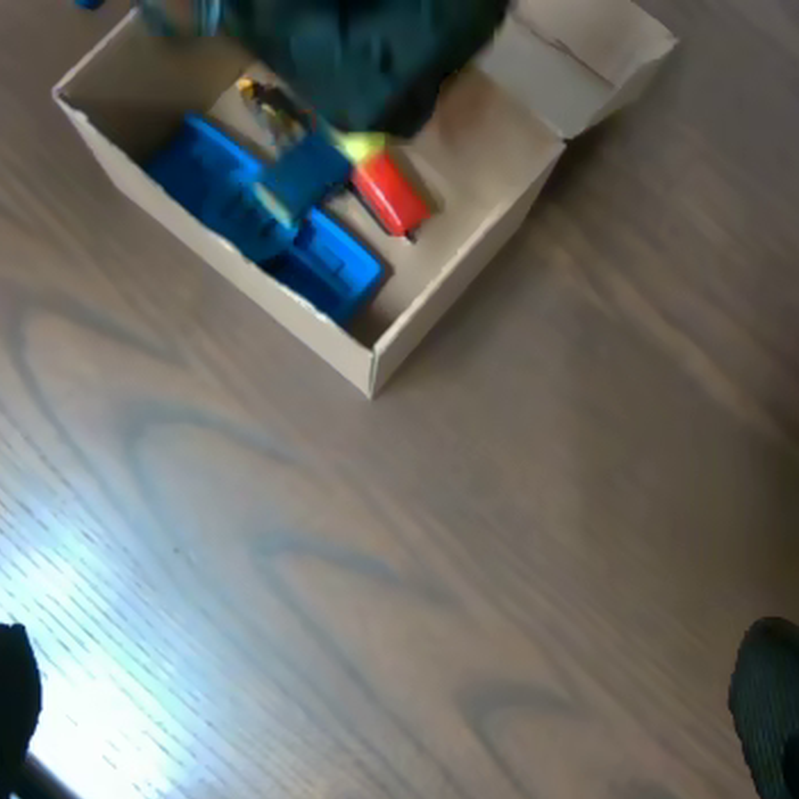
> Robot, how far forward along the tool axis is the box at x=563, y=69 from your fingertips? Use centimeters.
I'd say 40.5 cm.
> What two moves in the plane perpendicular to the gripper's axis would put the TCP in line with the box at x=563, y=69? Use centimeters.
It's 10.6 cm right and 7.2 cm up.
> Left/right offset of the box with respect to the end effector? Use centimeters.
Approximately 10.6 cm right.
